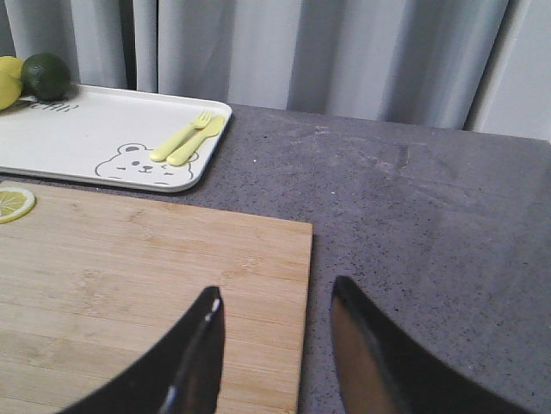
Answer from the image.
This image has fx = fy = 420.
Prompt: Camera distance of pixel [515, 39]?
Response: 620 millimetres

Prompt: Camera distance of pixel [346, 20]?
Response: 663 millimetres

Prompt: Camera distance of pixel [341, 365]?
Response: 102 millimetres

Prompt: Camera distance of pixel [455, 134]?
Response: 687 millimetres

